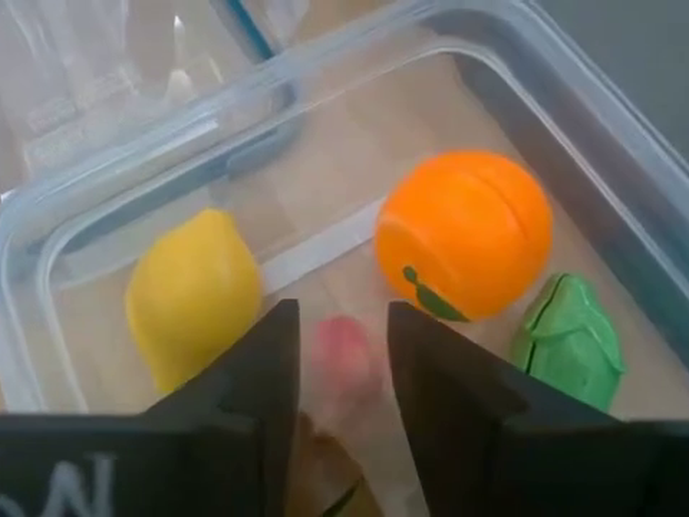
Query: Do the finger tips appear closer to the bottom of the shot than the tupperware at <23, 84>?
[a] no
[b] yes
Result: [b]
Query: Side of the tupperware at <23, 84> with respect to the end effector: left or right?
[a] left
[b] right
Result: [a]
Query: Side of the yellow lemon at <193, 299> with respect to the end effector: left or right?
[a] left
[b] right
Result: [a]
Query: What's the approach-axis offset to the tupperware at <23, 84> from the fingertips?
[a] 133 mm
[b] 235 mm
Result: [a]
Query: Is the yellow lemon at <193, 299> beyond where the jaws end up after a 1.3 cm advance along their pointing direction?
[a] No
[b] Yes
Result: [b]
